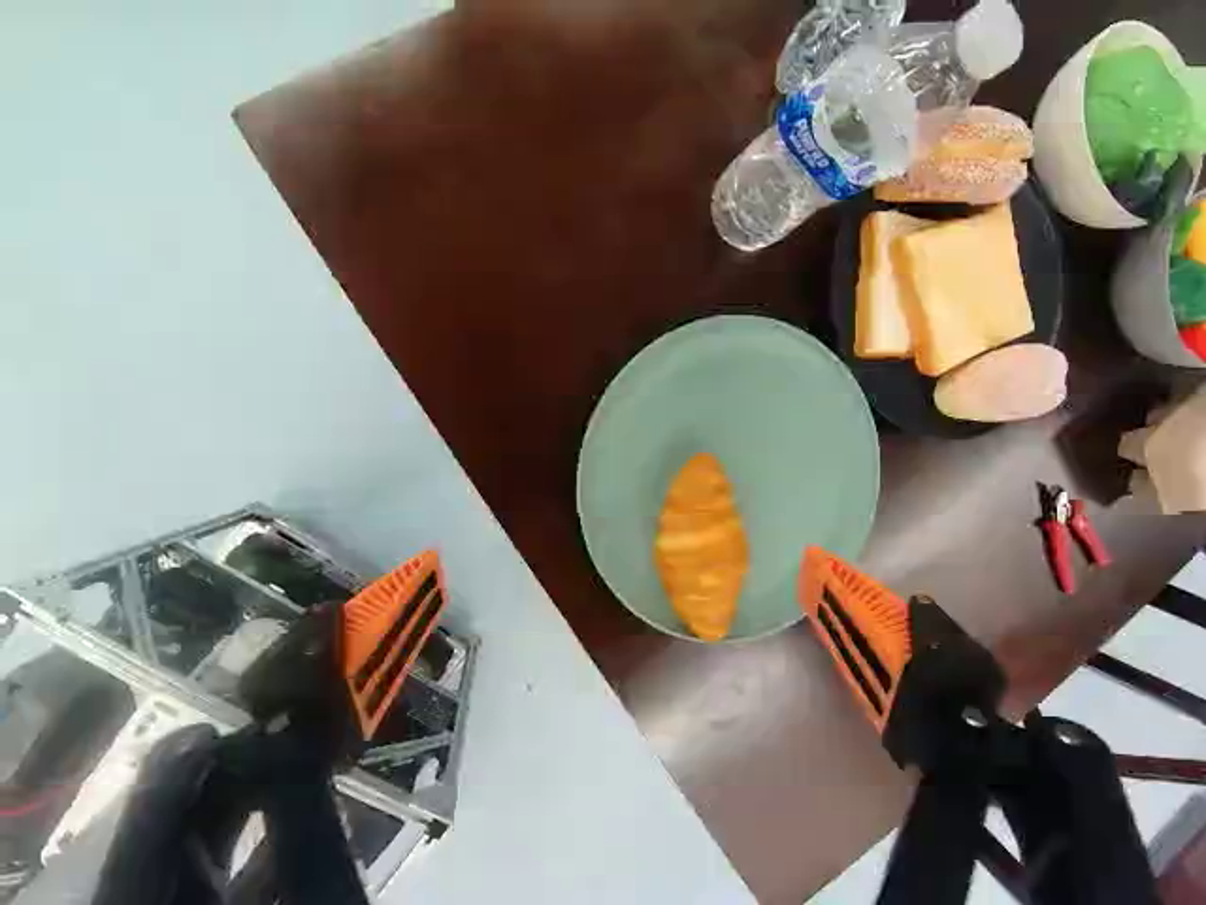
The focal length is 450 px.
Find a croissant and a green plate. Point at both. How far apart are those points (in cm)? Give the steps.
Croissant: pixel (703, 549), depth: about 32.6 cm
Green plate: pixel (792, 406), depth: about 37.3 cm
Gap in the image plane: about 13.7 cm
Depth gap = 37.3 - 32.6 = 4.7 cm
Distance = sqrt(gap in the image plane^2 + depth gap^2) = sqrt(13.7^2 + 4.7^2) = 14.5 cm
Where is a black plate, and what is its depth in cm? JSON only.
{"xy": [1041, 266], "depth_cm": 41.2}
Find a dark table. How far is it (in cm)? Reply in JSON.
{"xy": [472, 208], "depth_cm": 31.2}
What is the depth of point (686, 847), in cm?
129.8
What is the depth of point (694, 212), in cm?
34.8
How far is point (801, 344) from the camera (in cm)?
35.8
